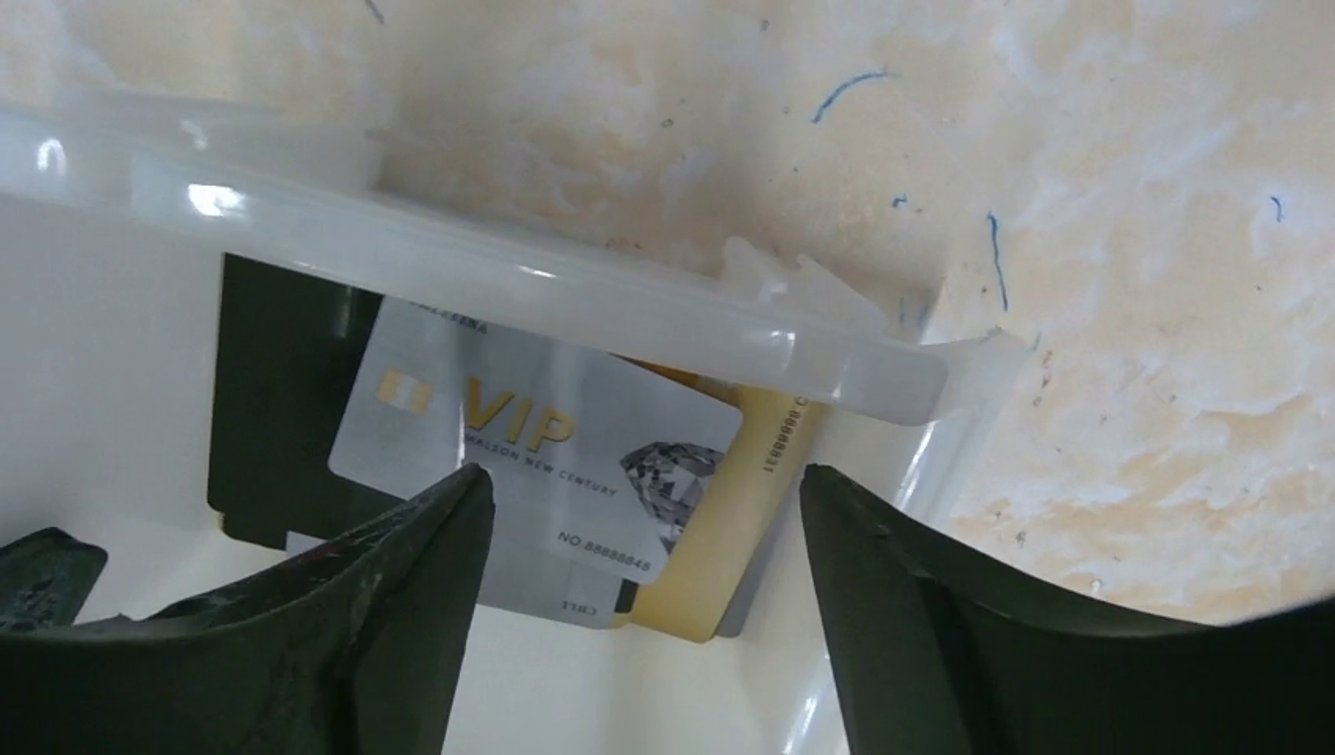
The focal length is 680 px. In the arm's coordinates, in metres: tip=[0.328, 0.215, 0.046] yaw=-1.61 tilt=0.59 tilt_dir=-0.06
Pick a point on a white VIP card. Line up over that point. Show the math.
White VIP card: pixel (595, 439)
Going straight down, the gripper lands at: (650, 449)
Gap right in the picture ≈ -0.013 m
Gap up in the picture ≈ 0.002 m
Picture right, in the arm's axes = (cos(yaw), sin(yaw)) = (cos(-1.61), sin(-1.61)) = (-0.039, -0.999)
Picture up, in the arm's axes = (-sin(yaw), cos(yaw)) = (0.999, -0.039)
Move = gap right × picture right + gap up × picture up = -0.013 × (-0.039, -0.999) + 0.002 × (0.999, -0.039) = (0.003, 0.013) m
New position = tip + move = (0.328, 0.215) + (0.003, 0.013) = (0.331, 0.228) m
Length of the move = √(0.003² + 0.013²) = 0.013 m
Lined up already (within 0.02 m)? 0.013 < 0.02, so yes
